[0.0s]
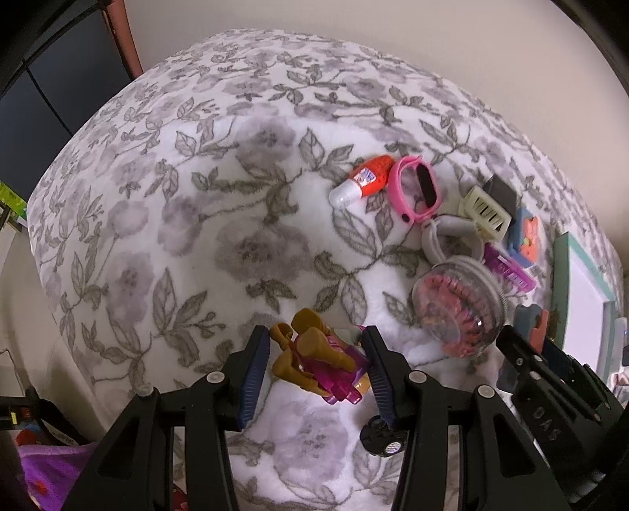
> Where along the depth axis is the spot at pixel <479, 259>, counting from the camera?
The spot at pixel <479, 259> has a depth from the camera of 17.4 centimetres.
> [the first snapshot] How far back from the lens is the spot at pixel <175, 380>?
The depth of the spot at pixel <175, 380> is 15.5 centimetres.
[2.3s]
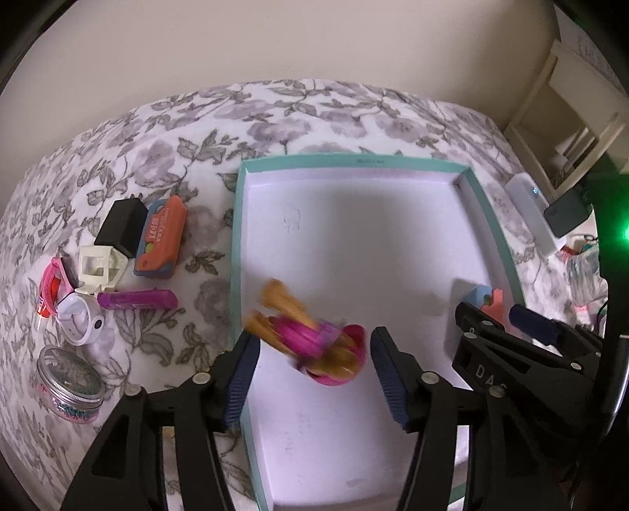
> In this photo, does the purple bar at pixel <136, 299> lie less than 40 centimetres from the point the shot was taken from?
yes
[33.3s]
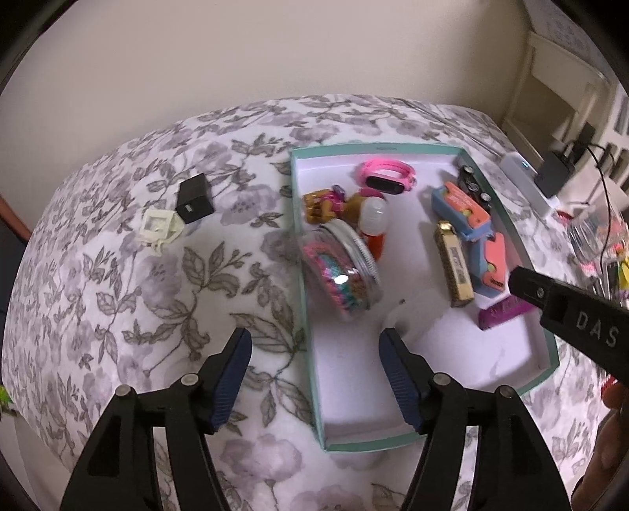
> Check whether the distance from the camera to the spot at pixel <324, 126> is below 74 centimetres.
yes
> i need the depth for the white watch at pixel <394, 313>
The white watch at pixel <394, 313> appears at a camera distance of 19.2 centimetres.
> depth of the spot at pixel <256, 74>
The depth at the spot at pixel <256, 74> is 35.1 centimetres.
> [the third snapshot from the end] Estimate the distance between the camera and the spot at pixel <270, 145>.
From where the picture was taken, the spot at pixel <270, 145> is about 22.3 centimetres away.
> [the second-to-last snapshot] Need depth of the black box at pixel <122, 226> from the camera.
The black box at pixel <122, 226> appears at a camera distance of 16.1 centimetres.
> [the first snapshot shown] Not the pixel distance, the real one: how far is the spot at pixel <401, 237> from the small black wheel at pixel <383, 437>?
distance from the spot at pixel <401, 237> to the small black wheel at pixel <383, 437> is roughly 15.9 centimetres
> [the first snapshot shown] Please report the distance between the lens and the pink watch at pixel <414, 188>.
The camera sees the pink watch at pixel <414, 188> at a depth of 21.3 centimetres.
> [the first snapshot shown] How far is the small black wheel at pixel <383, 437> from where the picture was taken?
The range from the camera to the small black wheel at pixel <383, 437> is 12.8 centimetres.
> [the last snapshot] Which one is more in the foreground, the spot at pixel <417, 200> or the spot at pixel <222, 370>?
When the spot at pixel <417, 200> and the spot at pixel <222, 370> are compared by distance to the camera, the closer is the spot at pixel <222, 370>.
